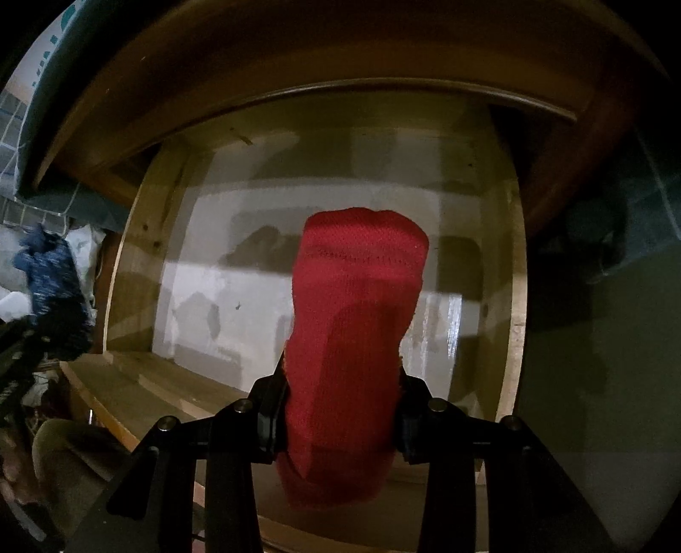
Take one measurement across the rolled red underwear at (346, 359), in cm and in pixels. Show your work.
Actual size: about 4.3 cm
Endpoints: (284, 349), (401, 368)
Size in the image = sqrt((401 - 284)^2 + (368 - 349)^2) = 119 px
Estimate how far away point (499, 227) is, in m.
0.148
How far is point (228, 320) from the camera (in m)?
0.234
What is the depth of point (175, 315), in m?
0.252
